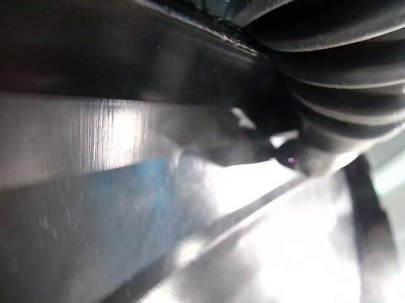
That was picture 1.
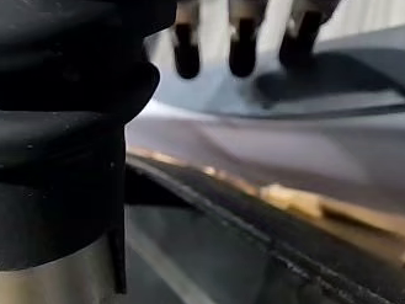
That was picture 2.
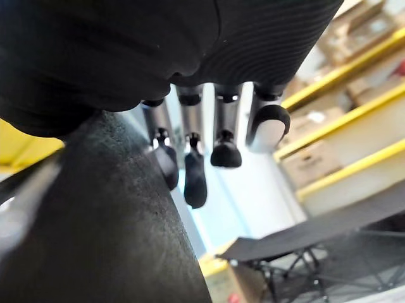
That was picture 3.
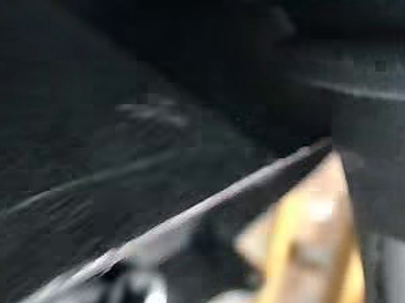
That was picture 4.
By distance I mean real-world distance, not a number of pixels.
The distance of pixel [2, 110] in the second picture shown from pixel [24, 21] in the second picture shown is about 1.6 centimetres.
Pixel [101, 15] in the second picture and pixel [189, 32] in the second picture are 11.5 centimetres apart.
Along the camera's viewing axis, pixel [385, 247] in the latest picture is 9.4 centimetres out.
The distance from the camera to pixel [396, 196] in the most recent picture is 8.4 centimetres.
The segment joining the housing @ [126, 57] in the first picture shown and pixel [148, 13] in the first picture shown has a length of 1.8 centimetres.
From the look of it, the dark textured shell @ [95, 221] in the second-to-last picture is 6.1 centimetres from the camera.
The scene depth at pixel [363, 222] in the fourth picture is 9.5 centimetres.
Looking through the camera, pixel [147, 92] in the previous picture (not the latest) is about 6.7 centimetres away.
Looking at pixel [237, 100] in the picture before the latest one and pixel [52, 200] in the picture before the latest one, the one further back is pixel [237, 100] in the picture before the latest one.
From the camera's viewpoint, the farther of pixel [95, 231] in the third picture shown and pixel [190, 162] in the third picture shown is pixel [190, 162] in the third picture shown.
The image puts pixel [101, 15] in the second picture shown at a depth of 6.0 centimetres.
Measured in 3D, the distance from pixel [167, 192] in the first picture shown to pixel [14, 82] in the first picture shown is 6.6 centimetres.
